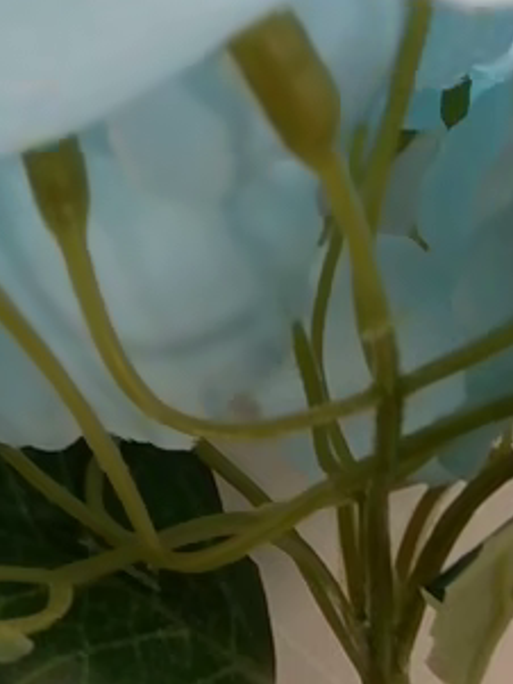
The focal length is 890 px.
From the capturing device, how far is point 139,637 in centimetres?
8.0

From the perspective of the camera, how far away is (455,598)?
3.42 inches

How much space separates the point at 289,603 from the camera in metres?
0.121

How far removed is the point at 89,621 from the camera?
7.8cm

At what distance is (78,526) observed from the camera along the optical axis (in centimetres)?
8.4
